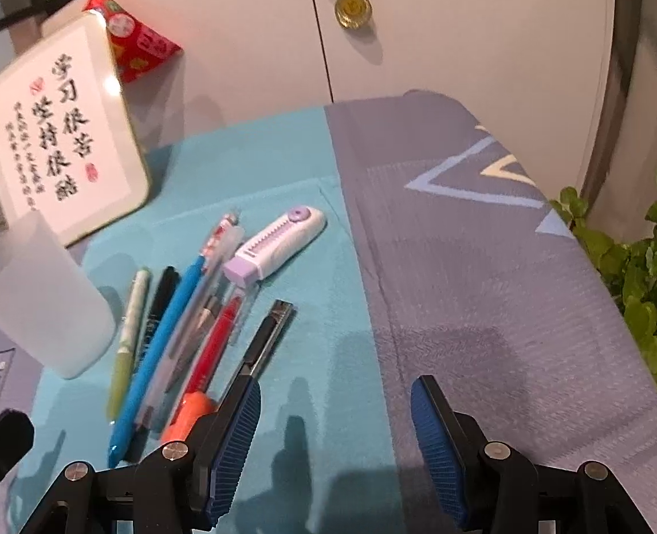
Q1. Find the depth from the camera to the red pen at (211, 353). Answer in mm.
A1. Roughly 183 mm.

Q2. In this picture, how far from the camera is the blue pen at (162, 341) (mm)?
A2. 180 mm or so.

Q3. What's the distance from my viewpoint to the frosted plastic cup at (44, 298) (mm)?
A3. 157 mm.

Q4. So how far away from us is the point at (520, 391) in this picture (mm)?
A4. It's roughly 143 mm from the lens.

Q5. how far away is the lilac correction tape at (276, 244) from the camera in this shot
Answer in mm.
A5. Around 216 mm.

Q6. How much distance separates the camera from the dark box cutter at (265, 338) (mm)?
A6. The depth is 180 mm.

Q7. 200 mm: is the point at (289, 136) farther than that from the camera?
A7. Yes.

